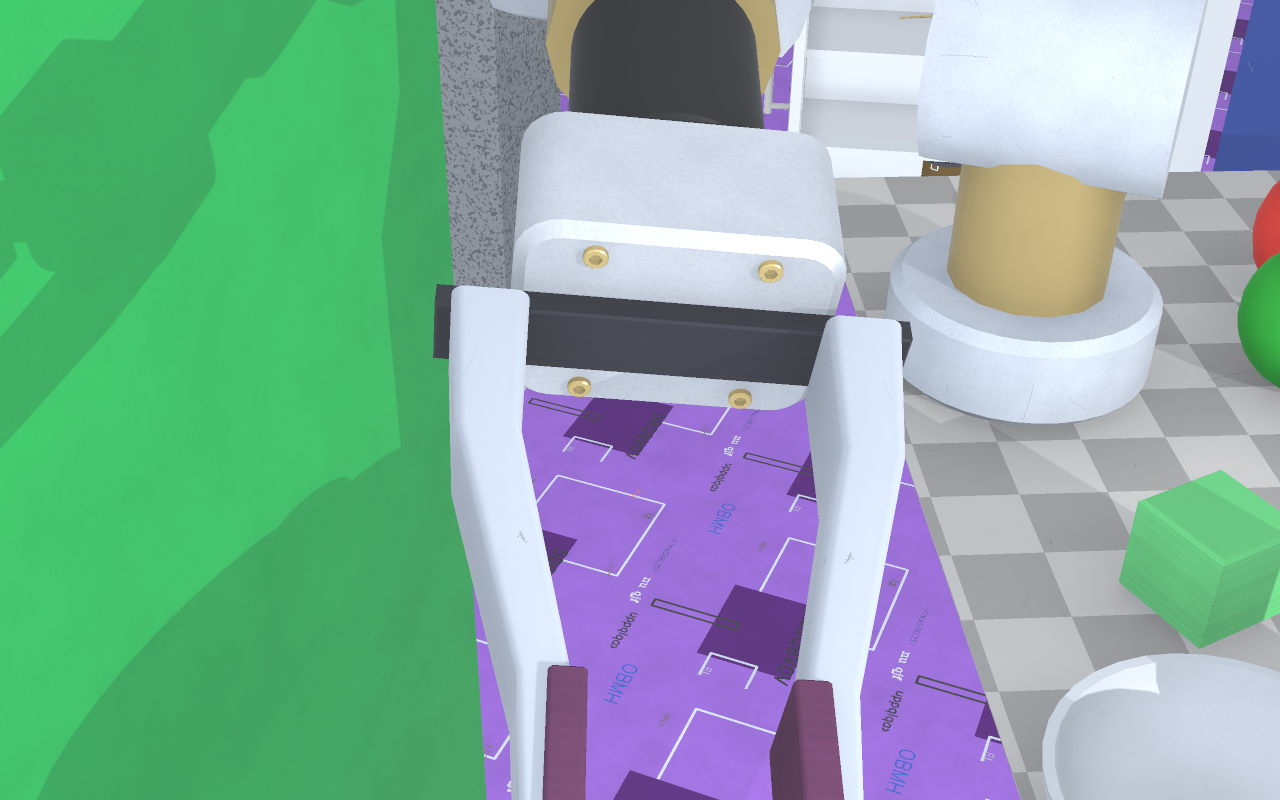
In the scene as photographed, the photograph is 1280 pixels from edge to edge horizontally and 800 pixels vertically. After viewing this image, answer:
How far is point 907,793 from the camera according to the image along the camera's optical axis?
158.3 centimetres

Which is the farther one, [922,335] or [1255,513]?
[922,335]

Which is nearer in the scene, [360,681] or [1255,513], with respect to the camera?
[1255,513]

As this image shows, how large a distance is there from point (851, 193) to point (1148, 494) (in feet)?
0.756

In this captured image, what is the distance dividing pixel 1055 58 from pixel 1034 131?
24 millimetres

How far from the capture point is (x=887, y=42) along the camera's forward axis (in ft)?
7.845

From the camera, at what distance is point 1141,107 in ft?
1.577

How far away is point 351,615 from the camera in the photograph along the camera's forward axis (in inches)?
27.77

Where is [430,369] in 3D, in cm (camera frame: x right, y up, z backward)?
(-9.7, 1.4, -72.2)

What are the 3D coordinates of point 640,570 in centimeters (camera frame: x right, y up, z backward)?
(0.1, -20.4, -186.5)

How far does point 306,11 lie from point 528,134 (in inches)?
10.89

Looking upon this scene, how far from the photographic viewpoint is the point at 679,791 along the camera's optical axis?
1.582 meters

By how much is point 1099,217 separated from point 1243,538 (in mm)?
129

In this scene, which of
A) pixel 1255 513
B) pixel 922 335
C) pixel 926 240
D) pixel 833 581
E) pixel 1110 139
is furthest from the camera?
pixel 926 240

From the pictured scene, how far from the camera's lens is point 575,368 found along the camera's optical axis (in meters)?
0.313

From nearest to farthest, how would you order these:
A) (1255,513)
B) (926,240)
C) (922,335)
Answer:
1. (1255,513)
2. (922,335)
3. (926,240)

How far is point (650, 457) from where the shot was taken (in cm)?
205.3

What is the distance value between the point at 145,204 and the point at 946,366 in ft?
0.903

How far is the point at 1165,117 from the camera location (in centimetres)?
47.9

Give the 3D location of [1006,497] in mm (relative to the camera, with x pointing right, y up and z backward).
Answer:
(121, -32, -514)

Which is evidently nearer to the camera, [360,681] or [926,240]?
[926,240]

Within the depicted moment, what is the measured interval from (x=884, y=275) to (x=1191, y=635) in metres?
0.225

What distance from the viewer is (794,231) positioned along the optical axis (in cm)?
30.0
